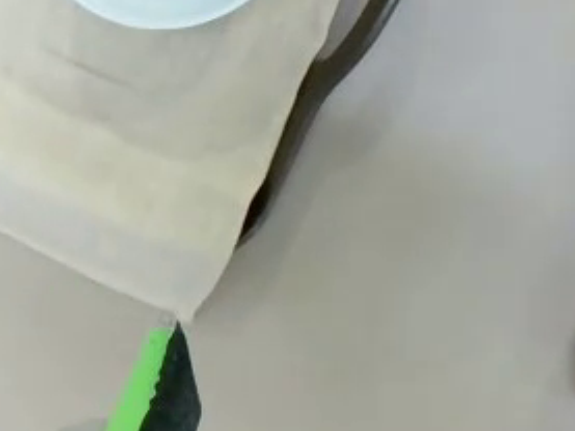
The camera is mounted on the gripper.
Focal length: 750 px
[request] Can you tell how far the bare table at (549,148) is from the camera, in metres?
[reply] 0.339
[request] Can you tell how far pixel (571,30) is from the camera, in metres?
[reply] 0.326
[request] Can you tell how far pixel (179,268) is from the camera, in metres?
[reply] 0.344
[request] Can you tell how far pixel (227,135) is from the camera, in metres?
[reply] 0.333
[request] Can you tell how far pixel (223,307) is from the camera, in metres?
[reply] 0.367
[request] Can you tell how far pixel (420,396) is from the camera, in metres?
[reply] 0.371
